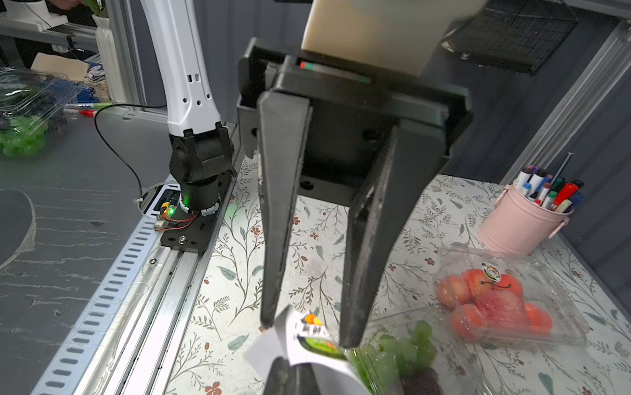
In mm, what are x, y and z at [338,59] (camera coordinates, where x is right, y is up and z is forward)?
(8, 52, 120)

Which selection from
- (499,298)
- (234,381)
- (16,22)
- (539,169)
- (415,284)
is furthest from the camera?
(16,22)

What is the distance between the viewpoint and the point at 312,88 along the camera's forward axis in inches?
4.38

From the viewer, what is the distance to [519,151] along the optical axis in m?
0.805

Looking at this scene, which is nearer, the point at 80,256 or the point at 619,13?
the point at 80,256

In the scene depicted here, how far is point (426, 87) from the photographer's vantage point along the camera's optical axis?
0.402ft

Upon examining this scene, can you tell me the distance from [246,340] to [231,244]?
0.154m

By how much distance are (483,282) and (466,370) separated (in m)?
0.121

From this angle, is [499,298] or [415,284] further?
[415,284]

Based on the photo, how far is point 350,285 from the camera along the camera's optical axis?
0.353 feet

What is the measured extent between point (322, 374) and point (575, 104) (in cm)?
90.1

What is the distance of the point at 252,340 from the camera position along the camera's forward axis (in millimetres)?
352

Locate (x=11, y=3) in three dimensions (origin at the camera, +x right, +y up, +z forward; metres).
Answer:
(-0.988, 0.585, 0.881)

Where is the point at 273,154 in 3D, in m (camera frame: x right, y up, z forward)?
(-0.016, 0.014, 0.103)

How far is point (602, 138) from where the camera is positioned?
671mm

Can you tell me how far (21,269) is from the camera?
348 mm

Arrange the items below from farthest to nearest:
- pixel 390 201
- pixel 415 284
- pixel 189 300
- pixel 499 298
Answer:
pixel 415 284, pixel 499 298, pixel 189 300, pixel 390 201

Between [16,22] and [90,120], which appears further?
[16,22]

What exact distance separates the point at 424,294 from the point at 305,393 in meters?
0.445

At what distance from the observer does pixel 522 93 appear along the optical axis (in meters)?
0.718

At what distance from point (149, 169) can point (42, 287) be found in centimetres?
26.4

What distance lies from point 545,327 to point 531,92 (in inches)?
21.08

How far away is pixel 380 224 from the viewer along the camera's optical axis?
0.104 meters
